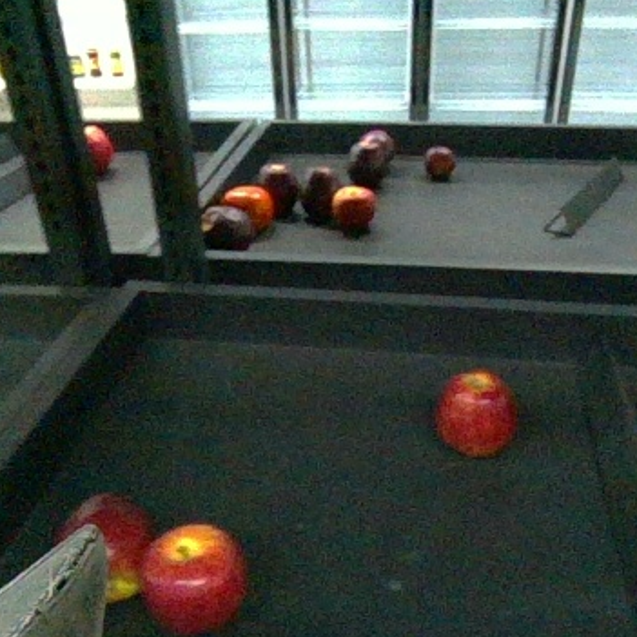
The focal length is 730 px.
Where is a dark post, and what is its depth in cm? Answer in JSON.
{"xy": [55, 115], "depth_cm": 84.3}
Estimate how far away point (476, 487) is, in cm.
72.0
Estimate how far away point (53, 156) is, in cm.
86.5
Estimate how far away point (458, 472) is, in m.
0.739
